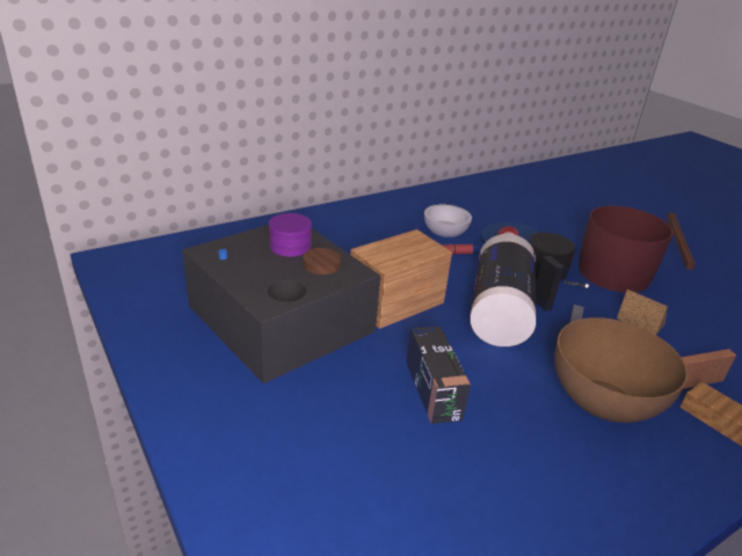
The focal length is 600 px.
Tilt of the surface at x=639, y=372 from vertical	37°
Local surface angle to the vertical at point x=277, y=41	0°
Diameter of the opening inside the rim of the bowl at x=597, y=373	115 millimeters
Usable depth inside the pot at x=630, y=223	72 millimeters
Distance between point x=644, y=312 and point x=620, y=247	91 millimeters
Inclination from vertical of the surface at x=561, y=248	88°
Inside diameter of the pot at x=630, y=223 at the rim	99 millimeters
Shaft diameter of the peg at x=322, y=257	40 millimeters
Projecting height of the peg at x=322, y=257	9 millimeters
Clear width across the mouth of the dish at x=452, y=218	60 millimeters
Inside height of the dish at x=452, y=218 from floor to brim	21 millimeters
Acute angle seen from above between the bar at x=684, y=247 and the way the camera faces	12°
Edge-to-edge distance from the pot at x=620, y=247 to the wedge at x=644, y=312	35 millimeters
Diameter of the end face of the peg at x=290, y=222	46 millimeters
